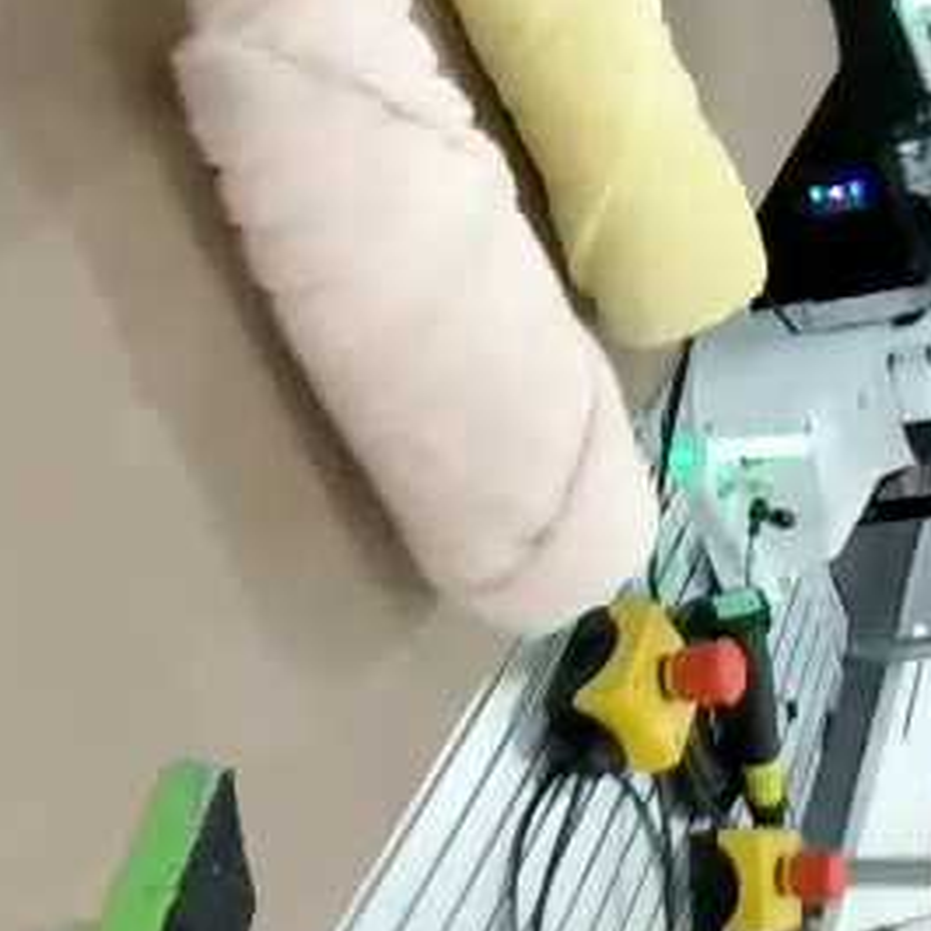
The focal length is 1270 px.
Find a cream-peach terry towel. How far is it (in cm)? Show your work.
Position in the image: (442, 341)
Endpoints: (295, 346), (527, 223)
Apparent size = √((527 − 295)² + (346 − 223)²) = 263 px
True size ≈ 7.4 cm
Distance = focal length × true size / apparent size = 1270 × 7.4 / 263 = 35.7 cm
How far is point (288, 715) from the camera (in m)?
0.35
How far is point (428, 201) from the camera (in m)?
0.33
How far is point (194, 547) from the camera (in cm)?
32.5
